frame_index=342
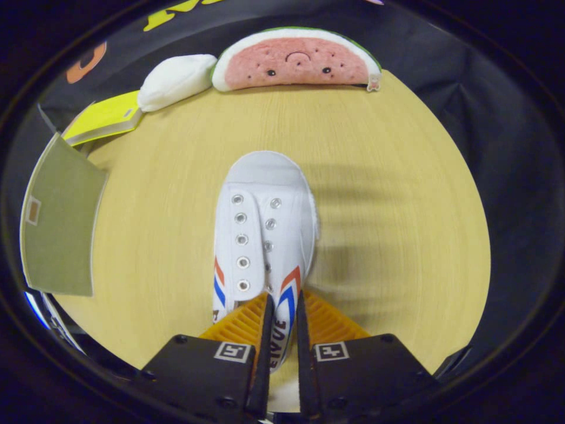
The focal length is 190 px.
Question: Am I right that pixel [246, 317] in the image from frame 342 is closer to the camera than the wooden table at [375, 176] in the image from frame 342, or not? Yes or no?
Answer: yes

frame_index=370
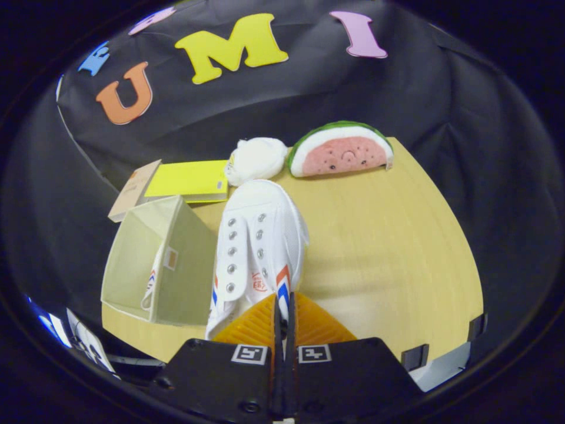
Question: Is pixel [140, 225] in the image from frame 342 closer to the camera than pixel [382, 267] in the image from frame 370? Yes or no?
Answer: yes

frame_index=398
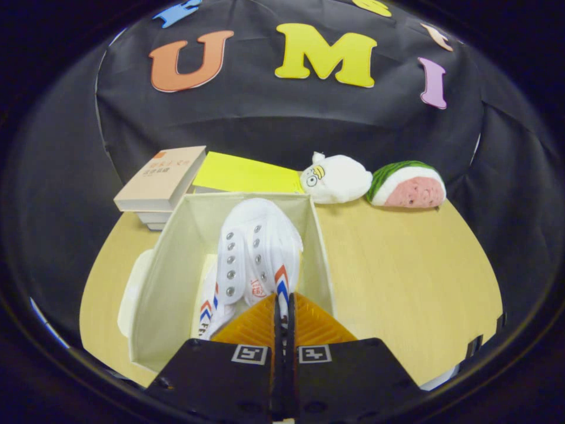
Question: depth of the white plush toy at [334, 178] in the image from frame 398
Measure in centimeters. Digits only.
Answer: 42.7

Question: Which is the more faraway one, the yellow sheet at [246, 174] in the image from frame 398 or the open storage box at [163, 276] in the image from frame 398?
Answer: yellow sheet

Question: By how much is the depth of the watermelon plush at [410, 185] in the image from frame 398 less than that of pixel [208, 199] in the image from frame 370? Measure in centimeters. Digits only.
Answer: 9.2

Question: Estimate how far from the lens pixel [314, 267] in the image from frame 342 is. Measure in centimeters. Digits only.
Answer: 16.6

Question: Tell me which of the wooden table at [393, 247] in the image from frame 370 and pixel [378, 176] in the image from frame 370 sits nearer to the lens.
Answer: wooden table at [393, 247] in the image from frame 370

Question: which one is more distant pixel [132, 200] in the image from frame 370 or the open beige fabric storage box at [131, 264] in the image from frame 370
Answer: pixel [132, 200] in the image from frame 370

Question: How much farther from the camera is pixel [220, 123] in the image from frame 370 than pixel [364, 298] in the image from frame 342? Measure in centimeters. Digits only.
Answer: 46.7

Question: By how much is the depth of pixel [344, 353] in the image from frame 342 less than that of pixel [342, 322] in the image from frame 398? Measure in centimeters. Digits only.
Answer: 18.9

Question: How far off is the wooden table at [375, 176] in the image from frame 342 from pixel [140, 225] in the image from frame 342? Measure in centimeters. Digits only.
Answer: 30.1

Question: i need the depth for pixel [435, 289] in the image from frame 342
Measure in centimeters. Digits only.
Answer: 14.3

